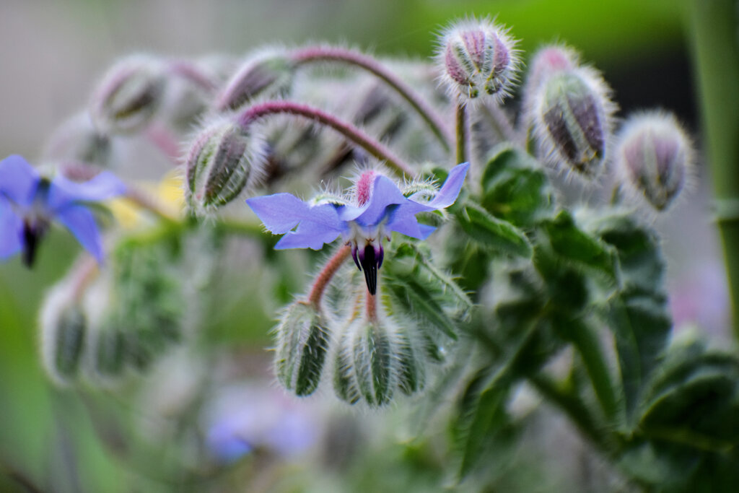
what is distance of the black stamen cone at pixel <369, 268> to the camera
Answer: roughly 13.8 centimetres
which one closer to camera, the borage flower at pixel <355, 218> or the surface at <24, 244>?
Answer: the borage flower at pixel <355, 218>
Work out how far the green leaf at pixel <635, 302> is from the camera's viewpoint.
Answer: roughly 15.0 centimetres
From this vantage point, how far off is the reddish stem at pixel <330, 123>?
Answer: roughly 15.0 centimetres
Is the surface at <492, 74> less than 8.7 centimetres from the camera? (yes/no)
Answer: no
